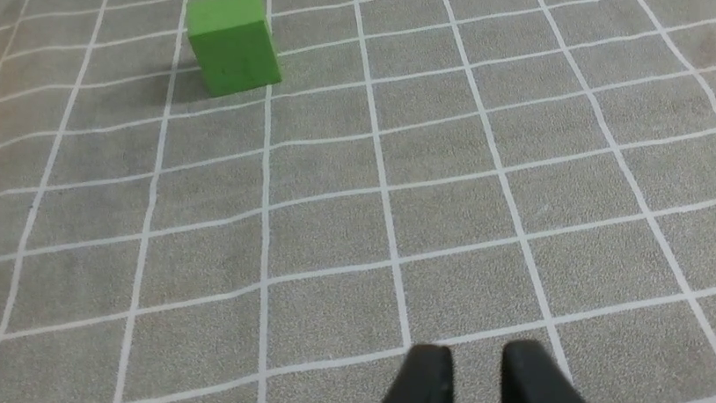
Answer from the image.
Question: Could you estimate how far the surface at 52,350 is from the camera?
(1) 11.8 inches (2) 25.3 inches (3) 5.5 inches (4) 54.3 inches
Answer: 1

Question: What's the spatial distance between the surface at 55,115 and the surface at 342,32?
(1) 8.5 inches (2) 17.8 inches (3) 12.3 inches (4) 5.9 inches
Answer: 4

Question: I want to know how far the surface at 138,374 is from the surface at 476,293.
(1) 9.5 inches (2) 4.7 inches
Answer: 2

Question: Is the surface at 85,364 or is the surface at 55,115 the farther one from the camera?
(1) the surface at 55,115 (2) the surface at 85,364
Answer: 1

